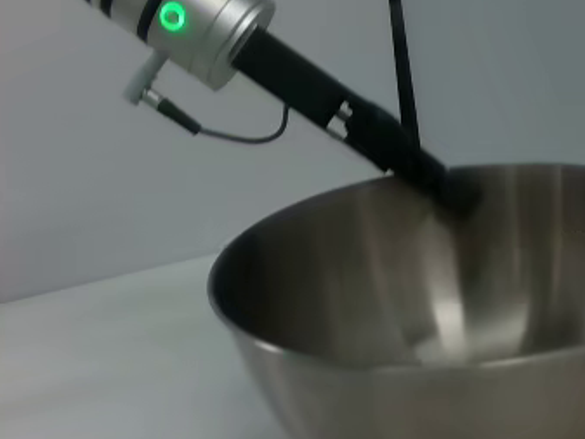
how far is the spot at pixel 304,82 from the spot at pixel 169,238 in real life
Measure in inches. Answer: 18.7 in.
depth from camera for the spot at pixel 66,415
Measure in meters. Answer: 0.629 m.
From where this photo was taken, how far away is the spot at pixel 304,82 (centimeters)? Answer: 56.2 cm.
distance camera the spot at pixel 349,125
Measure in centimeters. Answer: 56.4 cm.
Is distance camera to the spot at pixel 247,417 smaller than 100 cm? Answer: Yep.
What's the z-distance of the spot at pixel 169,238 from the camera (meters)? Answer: 1.011 m.
